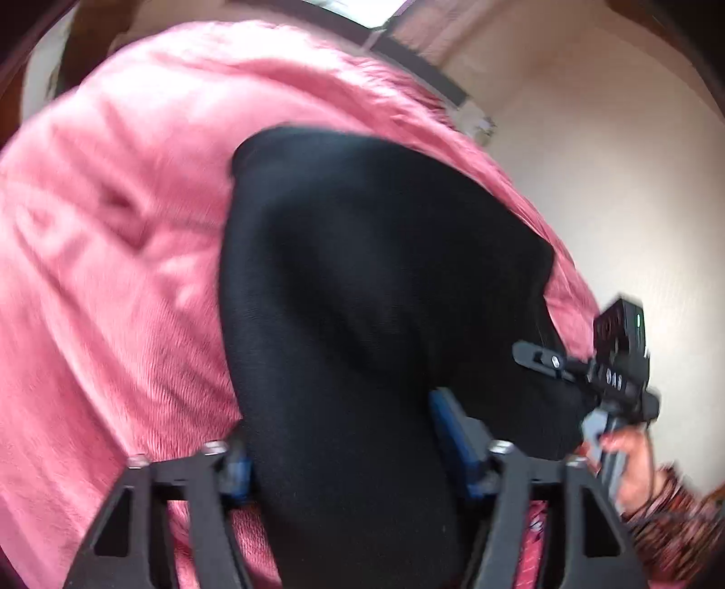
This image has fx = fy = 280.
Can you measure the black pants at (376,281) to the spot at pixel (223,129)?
19.1cm

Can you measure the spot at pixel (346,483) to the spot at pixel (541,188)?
231.0cm

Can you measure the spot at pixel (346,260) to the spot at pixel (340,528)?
10.8cm

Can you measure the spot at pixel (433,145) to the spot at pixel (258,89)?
36.4cm

